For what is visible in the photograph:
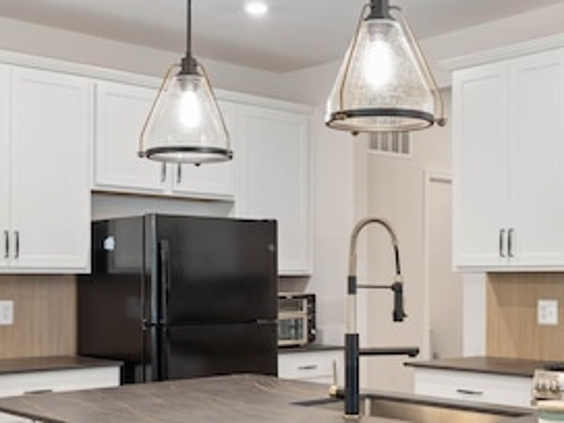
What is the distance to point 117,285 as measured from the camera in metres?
4.97

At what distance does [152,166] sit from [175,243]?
693 mm

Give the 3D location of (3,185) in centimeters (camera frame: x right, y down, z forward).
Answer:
(-135, -12, 475)

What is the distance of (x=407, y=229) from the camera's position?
6.77 metres

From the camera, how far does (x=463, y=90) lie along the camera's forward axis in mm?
4807

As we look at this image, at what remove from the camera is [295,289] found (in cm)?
619

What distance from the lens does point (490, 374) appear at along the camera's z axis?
13.9ft

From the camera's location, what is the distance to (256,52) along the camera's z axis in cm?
595

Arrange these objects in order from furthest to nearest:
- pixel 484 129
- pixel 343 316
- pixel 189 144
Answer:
1. pixel 343 316
2. pixel 484 129
3. pixel 189 144

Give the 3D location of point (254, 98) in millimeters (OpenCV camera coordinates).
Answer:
(-160, -665, 5748)

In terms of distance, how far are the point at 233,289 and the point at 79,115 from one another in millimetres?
1198

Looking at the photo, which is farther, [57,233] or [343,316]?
[343,316]

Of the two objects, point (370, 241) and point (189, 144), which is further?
point (370, 241)

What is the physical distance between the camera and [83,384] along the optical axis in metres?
4.75

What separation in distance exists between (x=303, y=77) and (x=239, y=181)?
1.04 m

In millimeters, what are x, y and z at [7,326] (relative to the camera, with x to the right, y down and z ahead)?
(-1444, 613, 5075)

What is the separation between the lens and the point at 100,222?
202 inches

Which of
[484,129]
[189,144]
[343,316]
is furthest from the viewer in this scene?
[343,316]

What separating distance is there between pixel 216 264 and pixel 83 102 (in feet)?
3.55

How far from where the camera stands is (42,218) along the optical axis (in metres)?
4.88

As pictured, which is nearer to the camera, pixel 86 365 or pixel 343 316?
pixel 86 365

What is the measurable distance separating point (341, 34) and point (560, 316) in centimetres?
201

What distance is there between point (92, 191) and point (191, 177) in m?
0.62
